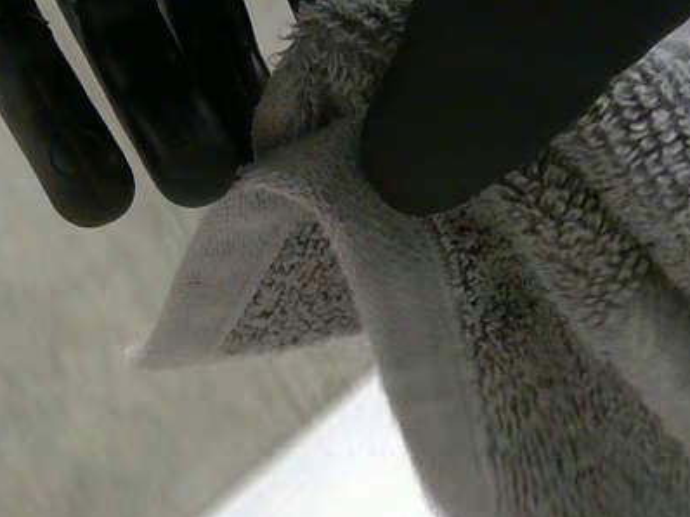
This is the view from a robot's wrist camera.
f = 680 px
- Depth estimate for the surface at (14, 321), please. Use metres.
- 0.562 metres
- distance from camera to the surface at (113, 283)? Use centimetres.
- 60.2 centimetres
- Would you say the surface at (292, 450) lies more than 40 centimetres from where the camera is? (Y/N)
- Y
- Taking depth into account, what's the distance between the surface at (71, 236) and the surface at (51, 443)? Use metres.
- 0.180 metres
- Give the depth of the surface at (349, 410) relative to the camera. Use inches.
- 26.7 inches
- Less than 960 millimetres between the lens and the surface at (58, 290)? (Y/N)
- Y
